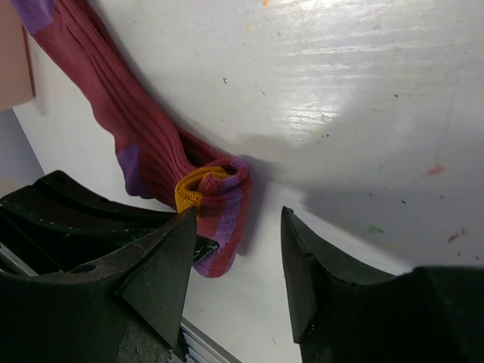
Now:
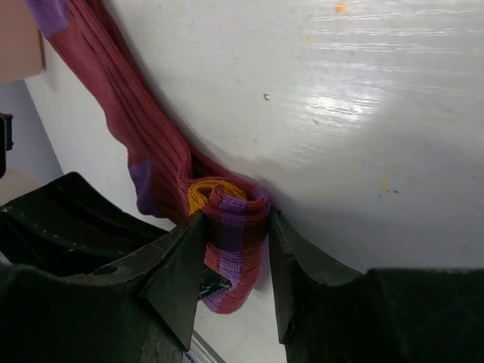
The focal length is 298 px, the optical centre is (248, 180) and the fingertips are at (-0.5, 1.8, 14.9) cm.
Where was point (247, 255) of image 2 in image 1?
[236, 220]
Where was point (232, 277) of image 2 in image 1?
[221, 240]
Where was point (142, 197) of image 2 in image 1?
[130, 180]
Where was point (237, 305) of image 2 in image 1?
[226, 265]
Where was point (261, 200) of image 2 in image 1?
[242, 170]
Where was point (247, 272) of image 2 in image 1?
[235, 233]
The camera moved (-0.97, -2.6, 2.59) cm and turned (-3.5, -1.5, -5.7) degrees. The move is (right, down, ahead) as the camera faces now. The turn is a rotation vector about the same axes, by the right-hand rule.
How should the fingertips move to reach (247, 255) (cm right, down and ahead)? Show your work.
Match in image 1: (236, 220)
Lens distortion: small
Without the rotation = (236, 220) rotated by (3.5, 1.5, 5.7) degrees = (241, 201)
Shift in y = 201 - 255 = -54 px
Pixels from centre = 201 - 180 = 21 px
Depth = (focal length · move down - pixels from centre · move ahead) / shift = (298 · (-2.6) - 21 · 2.59) / (-54) = (-774.8 - 54.39) / (-54) = -829.19 / (-54) = 15.4 cm
Right of the camera = (x - centre x) · depth / focal length = (247 - 248) · 15.4 / 298 = -0.1 cm
Down from the camera = (y - centre y) · depth / focal length = (255 - 180) · 15.4 / 298 = 3.9 cm
Offset = (right, down, depth) - fingertips = (-0.1, 3.9, 15.4) - (-0.5, 1.8, 14.9) = (0.4, 2.1, 0.5) cm
Between the fingers? maybe
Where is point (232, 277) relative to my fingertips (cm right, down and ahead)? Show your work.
Match in image 1: (221, 240)
Lens distortion: small
Without the rotation = (221, 240) rotated by (3.5, 1.5, 5.7) degrees = (224, 219)
Shift in y = 219 - 277 = -58 px
Pixels from centre = 219 - 180 = 39 px
Depth = (focal length · move down - pixels from centre · move ahead) / shift = (298 · (-2.6) - 39 · 2.59) / (-58) = (-774.8 - 101.01) / (-58) = -875.81 / (-58) = 15.1 cm
Right of the camera = (x - centre x) · depth / focal length = (232 - 248) · 15.1 / 298 = -0.8 cm
Down from the camera = (y - centre y) · depth / focal length = (277 - 180) · 15.1 / 298 = 4.9 cm
Offset = (right, down, depth) - fingertips = (-0.8, 4.9, 15.1) - (-0.5, 1.8, 14.9) = (-0.3, 3.1, 0.2) cm
Between the fingers? no
